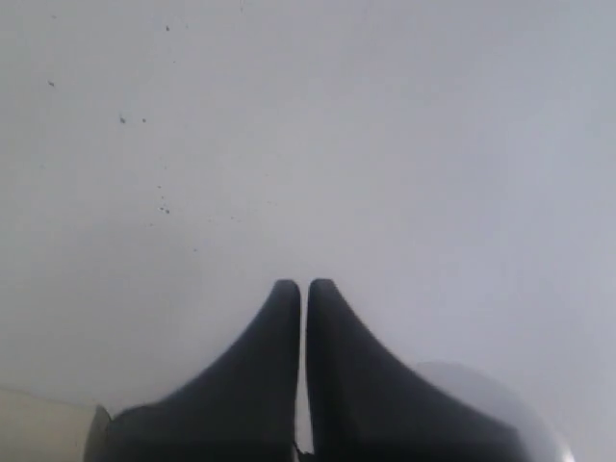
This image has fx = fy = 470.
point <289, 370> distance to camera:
3.1 in.
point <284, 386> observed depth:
2.8 in.
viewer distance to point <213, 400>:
2.5 in.
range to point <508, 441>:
2.1 in.
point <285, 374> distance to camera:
3.0 in.
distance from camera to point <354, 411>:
2.4 in.
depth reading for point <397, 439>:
2.1 in.
